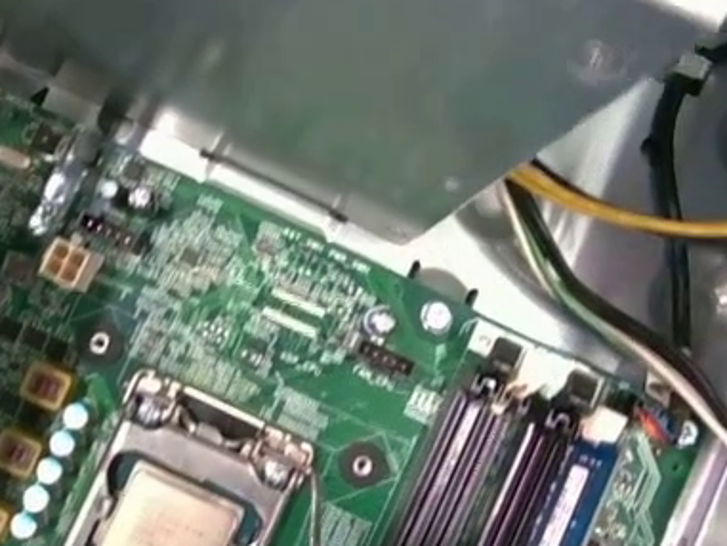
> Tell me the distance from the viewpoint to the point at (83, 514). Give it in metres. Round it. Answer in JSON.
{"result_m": 0.18}
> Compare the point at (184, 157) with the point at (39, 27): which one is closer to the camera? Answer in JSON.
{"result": "point at (39, 27)"}
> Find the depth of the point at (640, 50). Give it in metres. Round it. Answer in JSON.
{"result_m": 0.07}
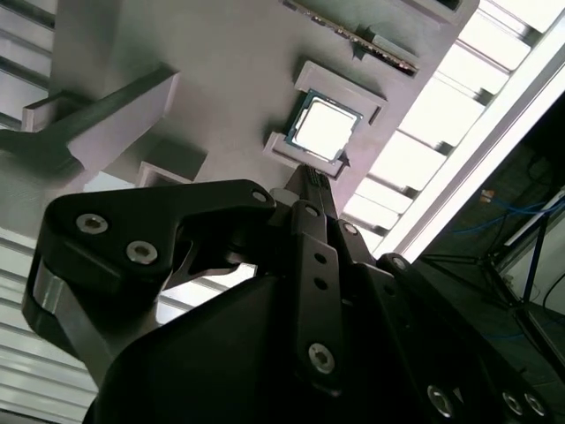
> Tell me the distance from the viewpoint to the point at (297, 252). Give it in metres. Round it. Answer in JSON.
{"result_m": 0.09}
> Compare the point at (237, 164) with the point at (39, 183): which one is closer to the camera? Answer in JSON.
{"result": "point at (39, 183)"}
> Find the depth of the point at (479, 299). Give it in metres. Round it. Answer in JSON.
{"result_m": 1.43}
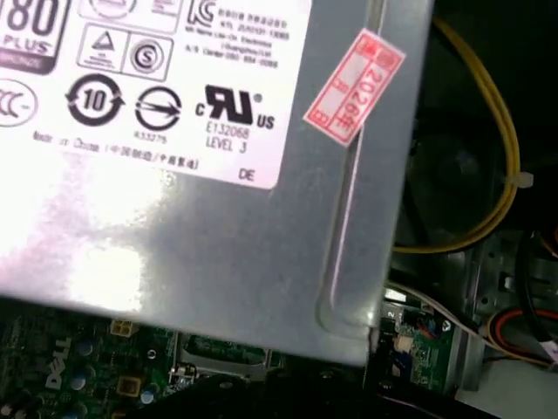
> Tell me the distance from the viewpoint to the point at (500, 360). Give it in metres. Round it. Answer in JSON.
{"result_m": 0.20}
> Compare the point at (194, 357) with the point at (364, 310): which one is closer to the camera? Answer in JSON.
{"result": "point at (364, 310)"}
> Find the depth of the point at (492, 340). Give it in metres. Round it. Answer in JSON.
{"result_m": 0.17}
